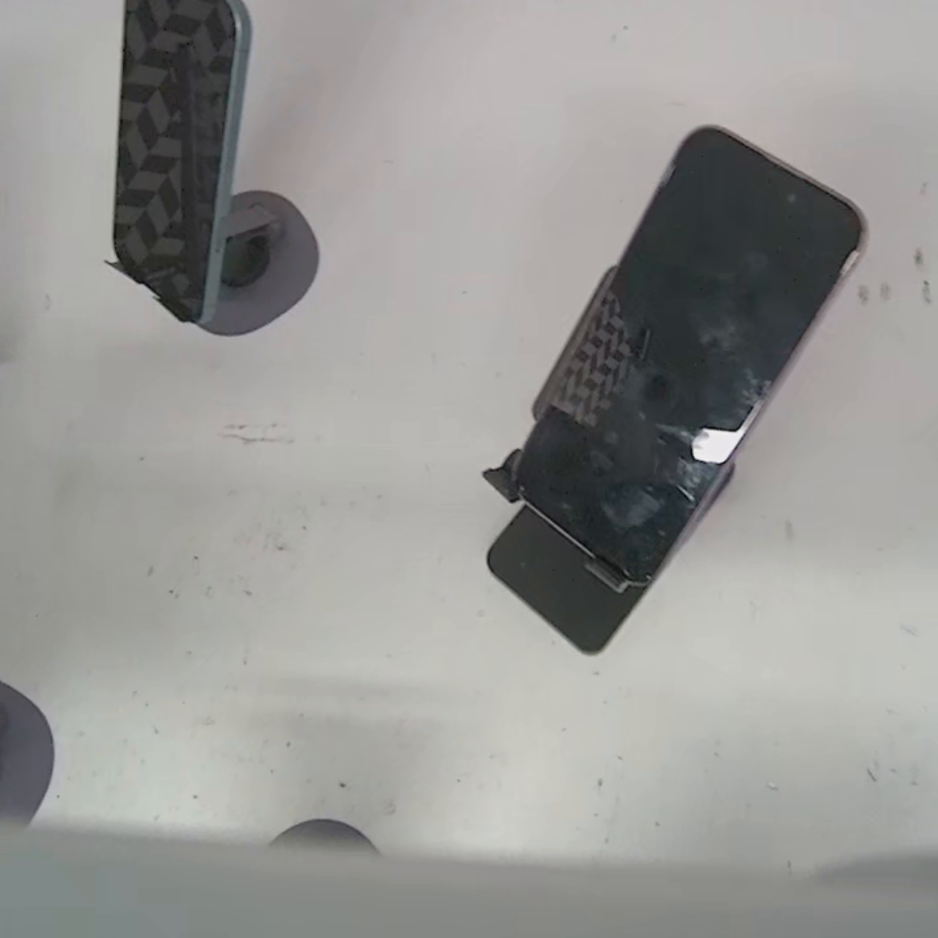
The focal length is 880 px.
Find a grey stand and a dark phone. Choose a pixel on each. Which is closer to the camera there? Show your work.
Grey stand: at (263, 219), depth: about 51.0 cm
Dark phone: at (748, 242), depth: about 30.1 cm
Compare the depths: 30.1 < 51.0
Closer to the camera: dark phone
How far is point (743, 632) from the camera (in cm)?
41.2
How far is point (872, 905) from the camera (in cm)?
6.3
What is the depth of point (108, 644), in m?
0.44
